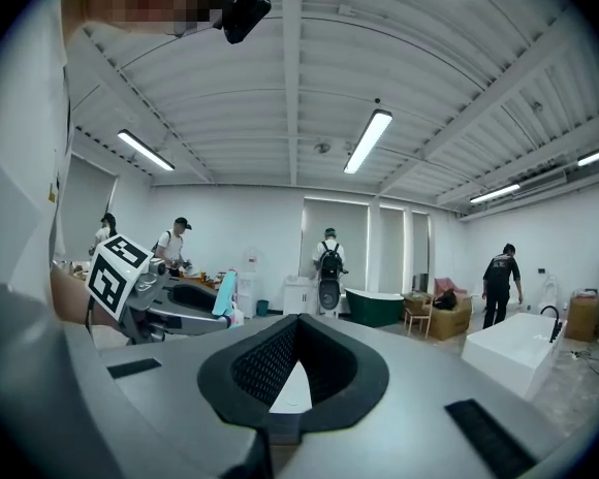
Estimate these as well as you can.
1. distance camera the surface at x=168, y=178
Round it.
about 3.0 meters
2. what is distance of the surface at x=180, y=186 to the camera
Round it.
about 3.1 meters
3. Under 1.5 meters from the camera, the surface at x=339, y=199?
no
4. How far is the surface at x=280, y=103 from where the picture was taken? Round it.
about 1.4 meters
5. Could you figure out which of the surface at x=381, y=321 and the surface at x=349, y=217 is farther away?
the surface at x=349, y=217
6. Need depth of the surface at x=270, y=286 from the camera. Round it.
about 3.0 meters
